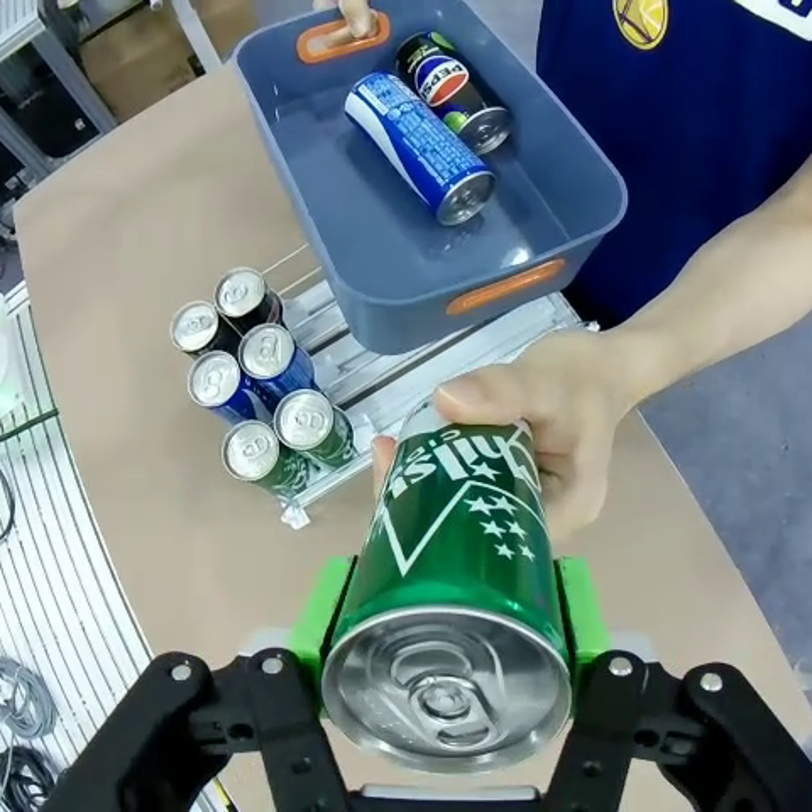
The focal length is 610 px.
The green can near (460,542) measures 4.2cm across.
